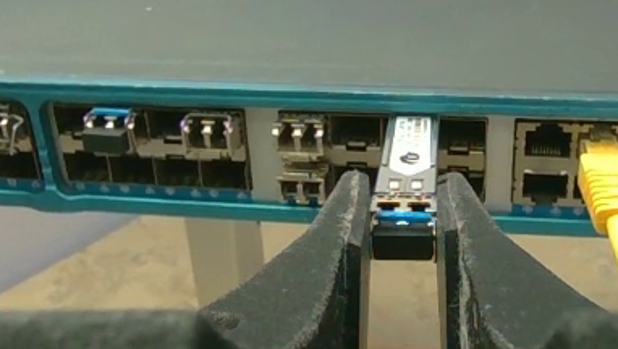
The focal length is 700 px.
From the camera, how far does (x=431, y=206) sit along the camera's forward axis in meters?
0.14

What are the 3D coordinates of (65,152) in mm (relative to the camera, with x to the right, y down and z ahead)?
(-70, -7, 216)

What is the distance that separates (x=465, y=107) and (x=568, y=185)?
0.04 meters

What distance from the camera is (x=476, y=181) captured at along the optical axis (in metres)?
0.19

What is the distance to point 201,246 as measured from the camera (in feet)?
1.23

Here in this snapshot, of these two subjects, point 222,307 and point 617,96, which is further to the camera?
point 617,96

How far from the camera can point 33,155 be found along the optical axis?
221mm

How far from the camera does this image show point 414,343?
0.53 meters

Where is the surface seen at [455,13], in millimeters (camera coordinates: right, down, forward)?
(54, -59, 250)

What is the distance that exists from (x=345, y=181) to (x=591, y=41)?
0.11m

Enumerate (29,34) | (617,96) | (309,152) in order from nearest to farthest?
(617,96)
(309,152)
(29,34)

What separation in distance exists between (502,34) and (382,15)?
51mm

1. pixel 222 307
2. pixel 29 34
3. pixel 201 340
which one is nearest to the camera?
pixel 201 340

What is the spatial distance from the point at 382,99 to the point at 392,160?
2.9 centimetres

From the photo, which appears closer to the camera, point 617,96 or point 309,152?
point 617,96

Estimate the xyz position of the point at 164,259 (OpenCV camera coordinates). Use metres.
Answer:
(-0.139, 0.082, 0.731)

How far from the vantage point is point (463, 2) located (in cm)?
26.9

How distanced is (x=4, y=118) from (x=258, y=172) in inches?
2.89

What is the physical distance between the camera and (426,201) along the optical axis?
143mm

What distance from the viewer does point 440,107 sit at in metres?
0.18

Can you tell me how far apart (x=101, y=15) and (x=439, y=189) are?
18.2cm

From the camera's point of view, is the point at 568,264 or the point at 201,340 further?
the point at 568,264

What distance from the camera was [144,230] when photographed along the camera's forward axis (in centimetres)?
79.2
